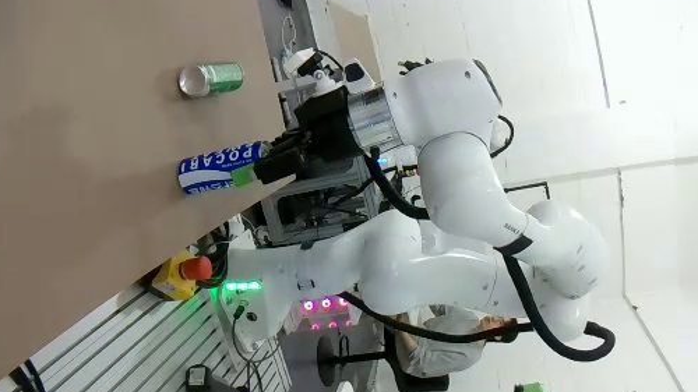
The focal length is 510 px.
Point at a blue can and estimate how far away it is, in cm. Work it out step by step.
Position in the image: (204, 172)
Opposite edges: (219, 151), (227, 186)
Apparent size = √((227 − 219)² + (186 − 151)²) = 36 px
True size ≈ 5.0 cm
Distance = focal length × true size ÷ apparent size = 510 × 5.0 ÷ 36 = 70.8 cm
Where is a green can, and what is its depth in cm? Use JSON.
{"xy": [204, 78], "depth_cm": 68.4}
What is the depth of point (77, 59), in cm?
48.5
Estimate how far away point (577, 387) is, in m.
3.236
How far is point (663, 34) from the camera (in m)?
3.397
